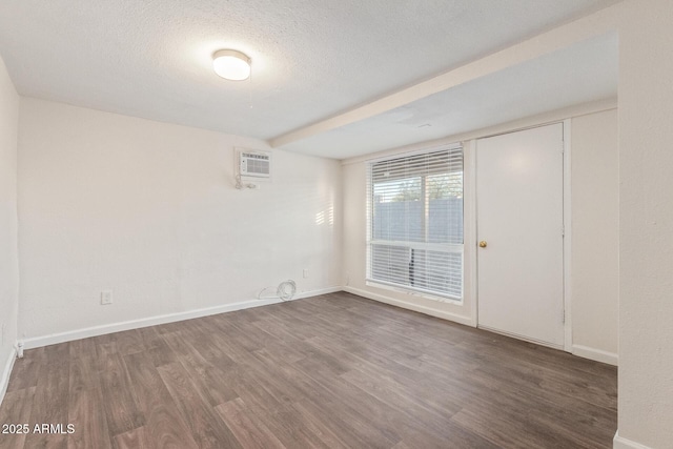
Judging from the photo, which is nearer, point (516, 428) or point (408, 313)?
point (516, 428)

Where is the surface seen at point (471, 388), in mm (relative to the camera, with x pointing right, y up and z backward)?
(957, -1162, -2105)

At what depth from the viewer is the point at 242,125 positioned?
11.7 feet

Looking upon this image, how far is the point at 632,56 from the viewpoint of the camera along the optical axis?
144 centimetres

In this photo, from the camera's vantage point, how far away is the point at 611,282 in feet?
8.18

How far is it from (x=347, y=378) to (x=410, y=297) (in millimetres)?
2081

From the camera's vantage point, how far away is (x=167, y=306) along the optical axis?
137 inches

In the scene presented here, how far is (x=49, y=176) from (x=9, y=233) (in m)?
0.74

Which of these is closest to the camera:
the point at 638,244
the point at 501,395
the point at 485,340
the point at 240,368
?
the point at 638,244

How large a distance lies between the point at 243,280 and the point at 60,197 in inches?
82.5

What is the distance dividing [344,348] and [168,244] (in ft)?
7.67

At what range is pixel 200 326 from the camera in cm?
335

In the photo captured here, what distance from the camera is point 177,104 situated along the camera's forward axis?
290 cm

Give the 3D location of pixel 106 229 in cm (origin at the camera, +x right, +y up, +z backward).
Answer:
(-240, -5, -310)

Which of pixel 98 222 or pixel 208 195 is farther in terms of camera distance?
pixel 208 195

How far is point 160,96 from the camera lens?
2.70 meters

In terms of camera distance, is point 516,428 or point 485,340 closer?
point 516,428

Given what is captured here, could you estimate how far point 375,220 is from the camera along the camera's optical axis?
15.4ft

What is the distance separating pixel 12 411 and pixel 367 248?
3.91 m

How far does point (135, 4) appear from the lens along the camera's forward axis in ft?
5.14

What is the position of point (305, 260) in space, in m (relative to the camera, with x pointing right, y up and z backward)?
(-0.49, -0.56, -4.67)

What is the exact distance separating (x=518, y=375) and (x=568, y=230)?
138cm

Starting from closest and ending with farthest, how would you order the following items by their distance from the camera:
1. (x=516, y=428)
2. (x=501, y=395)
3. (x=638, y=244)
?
(x=638, y=244), (x=516, y=428), (x=501, y=395)
